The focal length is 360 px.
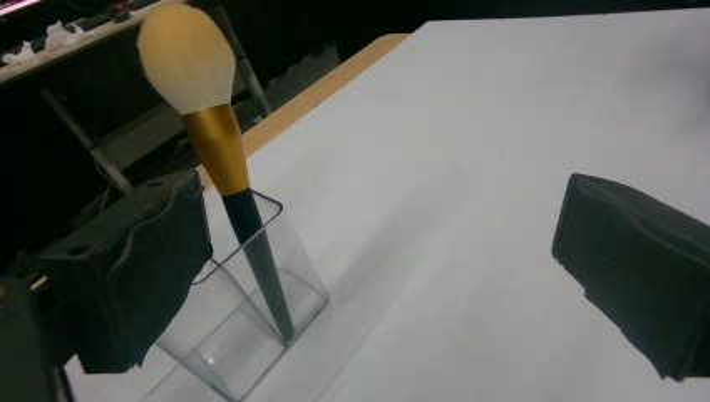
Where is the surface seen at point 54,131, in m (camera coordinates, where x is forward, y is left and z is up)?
(1.527, 1.274, 0.296)

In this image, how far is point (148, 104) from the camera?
60.23 inches

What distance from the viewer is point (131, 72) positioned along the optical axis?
1443 millimetres

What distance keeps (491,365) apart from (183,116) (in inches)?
7.95

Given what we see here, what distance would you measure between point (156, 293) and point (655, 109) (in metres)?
0.384

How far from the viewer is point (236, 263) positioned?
0.579 ft

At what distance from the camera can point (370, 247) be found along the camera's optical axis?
0.271 m

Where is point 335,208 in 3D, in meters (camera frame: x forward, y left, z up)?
(0.315, 0.017, -0.006)

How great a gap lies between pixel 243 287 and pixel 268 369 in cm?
6.7

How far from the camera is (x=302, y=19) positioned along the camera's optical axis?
2.403 meters

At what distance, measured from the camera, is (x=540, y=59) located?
16.45 inches

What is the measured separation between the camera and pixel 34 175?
1545 millimetres

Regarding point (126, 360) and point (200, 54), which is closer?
point (126, 360)

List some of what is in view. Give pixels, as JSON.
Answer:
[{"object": "clear organiser", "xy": [252, 330]}]

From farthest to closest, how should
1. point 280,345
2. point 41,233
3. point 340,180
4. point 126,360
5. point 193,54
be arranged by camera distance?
1. point 41,233
2. point 340,180
3. point 280,345
4. point 193,54
5. point 126,360

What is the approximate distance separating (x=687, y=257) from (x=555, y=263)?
0.586ft

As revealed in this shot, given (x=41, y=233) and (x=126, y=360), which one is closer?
(x=126, y=360)

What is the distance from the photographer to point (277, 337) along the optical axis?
215mm
